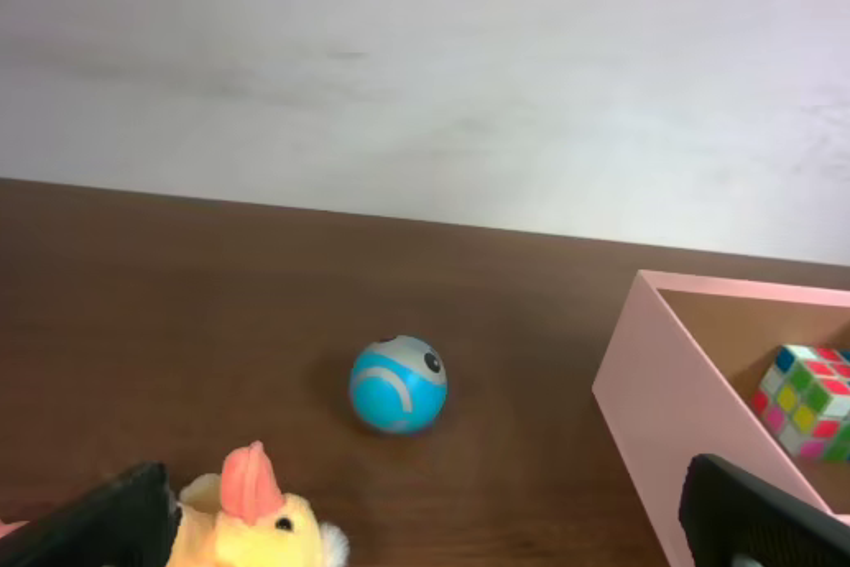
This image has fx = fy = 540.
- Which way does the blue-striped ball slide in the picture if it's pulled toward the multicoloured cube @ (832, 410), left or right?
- Right.
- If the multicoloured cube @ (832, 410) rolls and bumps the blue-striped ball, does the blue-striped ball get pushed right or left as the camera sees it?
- Left.
